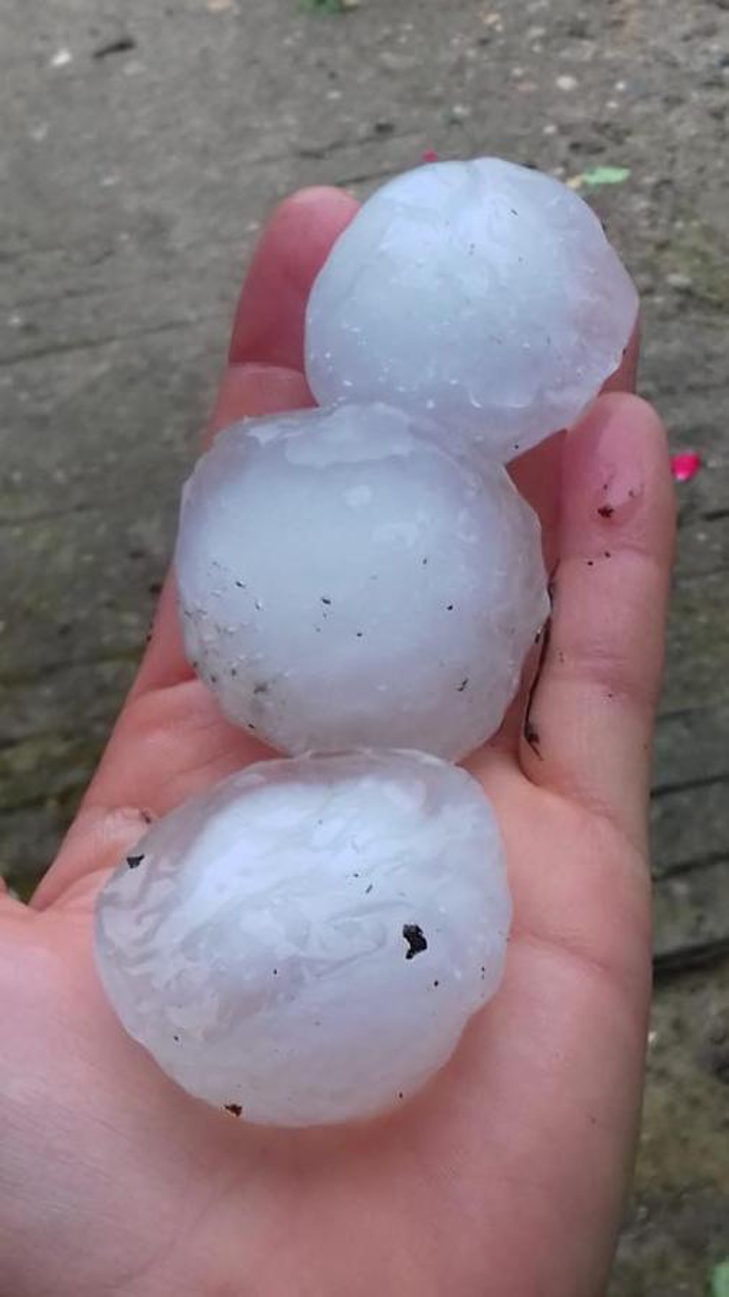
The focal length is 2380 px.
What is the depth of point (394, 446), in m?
0.316
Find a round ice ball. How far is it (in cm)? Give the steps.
Pixel: (309, 933)
Endpoints: (124, 1022), (499, 843)
Span in the image = √((499 − 124)² + (1022 − 843)²) = 416 px
Actual span ≈ 5.0 cm
Distance = focal length × actual span ÷ span in the image = 2380 × 5.0 ÷ 416 = 28.6 cm
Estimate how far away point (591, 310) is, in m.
0.333
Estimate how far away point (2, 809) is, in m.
0.407
